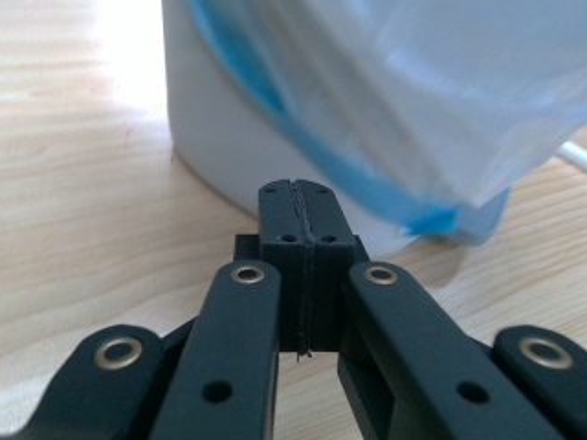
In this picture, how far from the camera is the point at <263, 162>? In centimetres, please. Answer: Looks like 19.6 centimetres.
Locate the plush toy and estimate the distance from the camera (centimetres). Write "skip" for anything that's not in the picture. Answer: skip
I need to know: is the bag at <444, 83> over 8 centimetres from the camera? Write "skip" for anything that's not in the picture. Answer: Yep.
